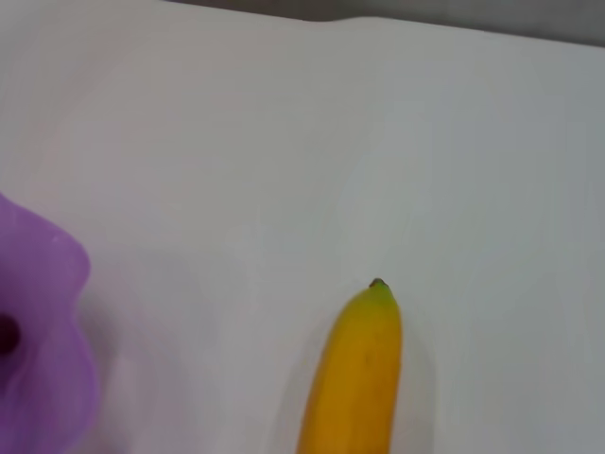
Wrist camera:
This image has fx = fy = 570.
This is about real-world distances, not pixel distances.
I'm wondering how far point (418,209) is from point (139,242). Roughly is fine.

0.18 m

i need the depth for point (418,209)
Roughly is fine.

0.37 m

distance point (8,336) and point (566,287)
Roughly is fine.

0.30 m

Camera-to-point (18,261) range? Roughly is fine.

0.27 m

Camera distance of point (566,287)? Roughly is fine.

0.34 m

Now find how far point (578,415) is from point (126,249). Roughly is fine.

0.25 m

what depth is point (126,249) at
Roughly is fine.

0.33 m

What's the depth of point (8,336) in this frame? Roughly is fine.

0.29 m

